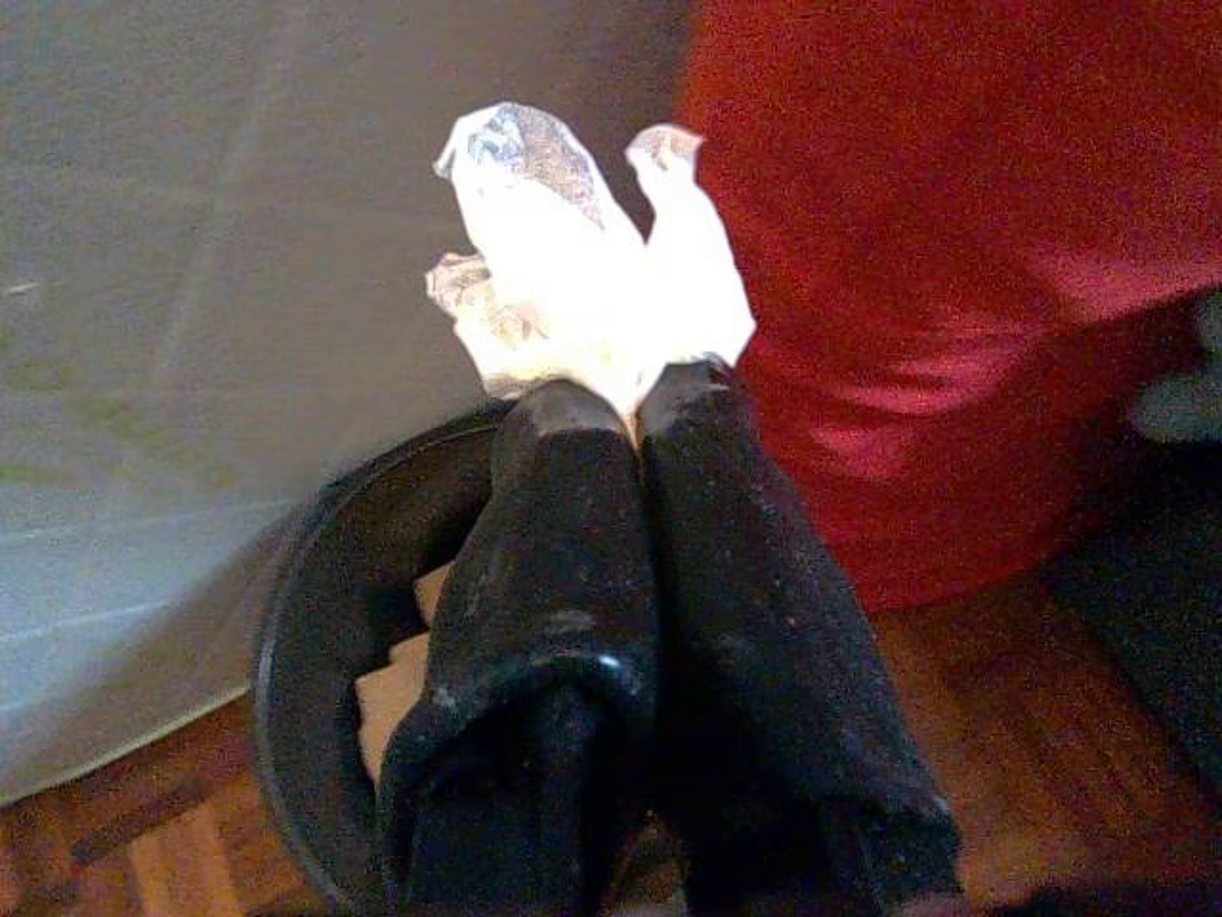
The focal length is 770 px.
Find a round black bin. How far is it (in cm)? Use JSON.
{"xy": [388, 524], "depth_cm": 50.0}
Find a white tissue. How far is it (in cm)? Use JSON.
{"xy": [566, 295], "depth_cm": 8.8}
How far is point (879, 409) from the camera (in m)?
0.307
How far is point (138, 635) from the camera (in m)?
0.505
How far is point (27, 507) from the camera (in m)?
0.334
